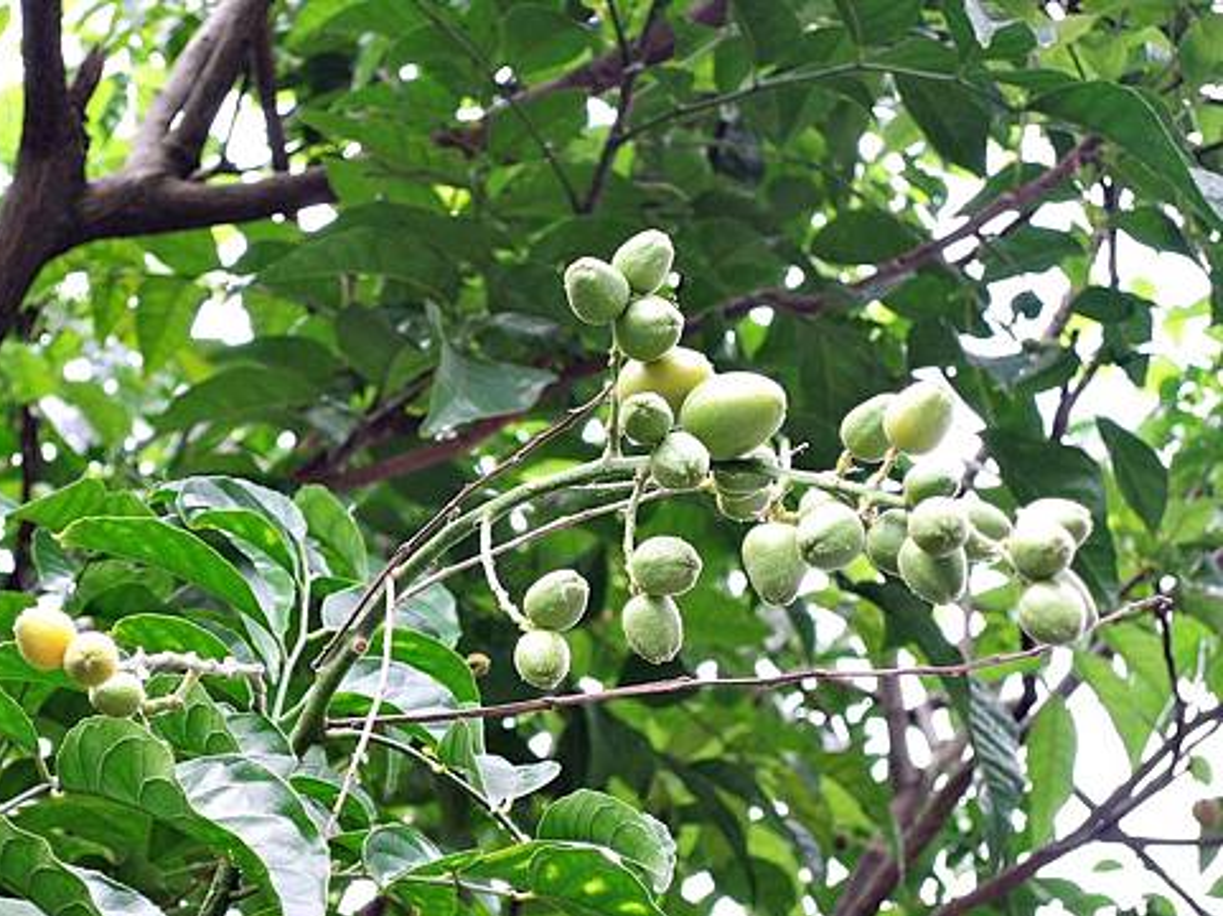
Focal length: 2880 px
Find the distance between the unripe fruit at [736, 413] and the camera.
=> 29.9 in
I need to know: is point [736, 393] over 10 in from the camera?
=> yes
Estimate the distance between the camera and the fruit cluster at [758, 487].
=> 30.7 in
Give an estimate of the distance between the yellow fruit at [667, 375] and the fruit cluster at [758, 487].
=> 1.6 in
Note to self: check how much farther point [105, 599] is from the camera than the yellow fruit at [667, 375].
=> 8.6 in
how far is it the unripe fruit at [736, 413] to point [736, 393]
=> 0.2 in
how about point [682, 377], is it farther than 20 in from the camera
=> yes
